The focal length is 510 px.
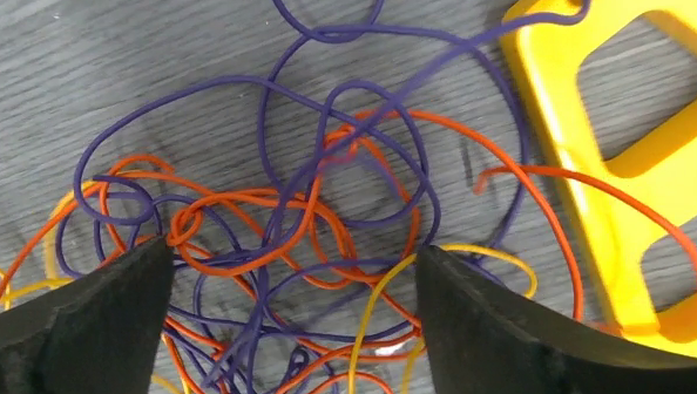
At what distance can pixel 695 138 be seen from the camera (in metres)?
0.13

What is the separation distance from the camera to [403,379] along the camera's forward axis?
0.17 meters

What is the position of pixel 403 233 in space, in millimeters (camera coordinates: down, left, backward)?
(11, -16, -157)

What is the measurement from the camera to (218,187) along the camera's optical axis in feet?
0.50

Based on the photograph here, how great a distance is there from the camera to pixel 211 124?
0.15 metres

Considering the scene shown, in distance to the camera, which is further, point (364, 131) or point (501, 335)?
point (364, 131)

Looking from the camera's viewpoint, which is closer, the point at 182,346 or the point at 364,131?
the point at 364,131

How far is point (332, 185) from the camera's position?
0.15 m

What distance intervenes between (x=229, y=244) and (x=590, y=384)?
4.58 inches

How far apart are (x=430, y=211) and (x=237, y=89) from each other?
0.07 m

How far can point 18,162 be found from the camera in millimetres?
149

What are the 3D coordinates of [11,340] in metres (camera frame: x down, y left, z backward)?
(0.021, 0.050, -0.071)

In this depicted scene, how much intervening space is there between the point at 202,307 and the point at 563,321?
114 millimetres

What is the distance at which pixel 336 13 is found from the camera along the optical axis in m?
0.14

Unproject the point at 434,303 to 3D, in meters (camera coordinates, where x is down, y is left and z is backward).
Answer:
(0.027, -0.021, -0.131)

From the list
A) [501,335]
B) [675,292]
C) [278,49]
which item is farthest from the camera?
[675,292]

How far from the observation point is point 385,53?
0.14 meters

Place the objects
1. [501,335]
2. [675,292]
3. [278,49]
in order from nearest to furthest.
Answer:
[501,335] < [278,49] < [675,292]

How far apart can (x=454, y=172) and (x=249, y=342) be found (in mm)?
85

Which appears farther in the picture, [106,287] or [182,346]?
[182,346]

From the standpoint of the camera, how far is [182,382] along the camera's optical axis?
0.18 metres

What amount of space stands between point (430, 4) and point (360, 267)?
0.260ft

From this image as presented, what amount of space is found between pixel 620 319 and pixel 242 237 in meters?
0.11
